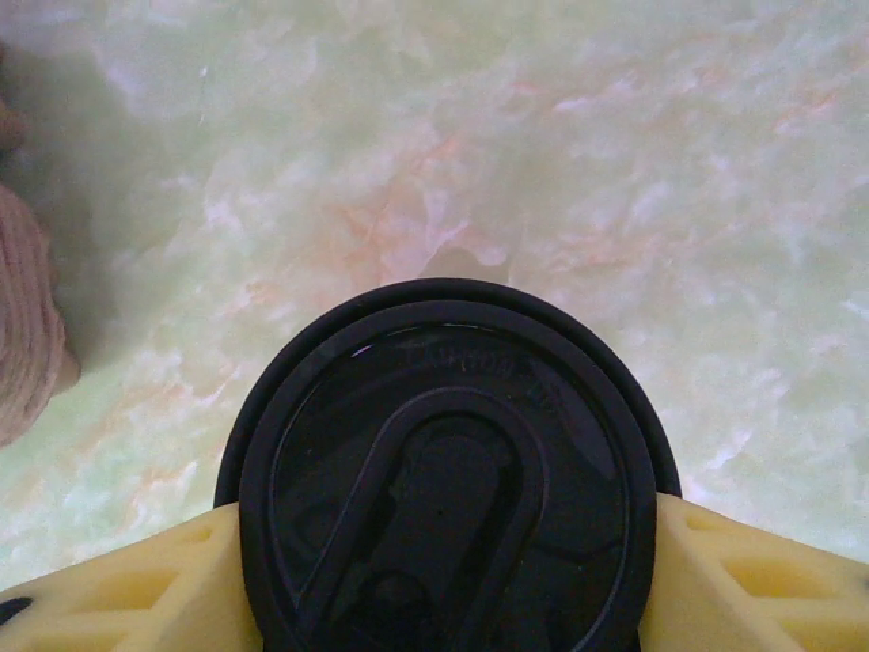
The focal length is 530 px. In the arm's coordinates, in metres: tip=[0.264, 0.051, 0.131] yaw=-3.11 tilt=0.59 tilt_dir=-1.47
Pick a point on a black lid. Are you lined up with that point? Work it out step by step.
Black lid: pixel (444, 467)
Spot straight below the gripper: (448, 534)
Offset right in the picture ≈ 0.000 m
Offset up in the picture ≈ 0.012 m
Picture right, in the arm's axes = (cos(yaw), sin(yaw)) = (cos(-3.11), sin(-3.11)) = (-1.000, -0.032)
Picture up, in the arm's axes = (-sin(yaw), cos(yaw)) = (0.032, -1.000)
Move = offset right × picture right + offset up × picture up = 0.000 × (-1.000, -0.032) + 0.012 × (0.032, -1.000) = (0.000, -0.012) m
Target = tip + move = (0.264, 0.051) + (0.000, -0.012) = (0.264, 0.039) m
Distance to move = √(0.000² + (-0.012)²) = 0.012 m
Lined up (within 0.02 m)? 0.012 < 0.02, so yes
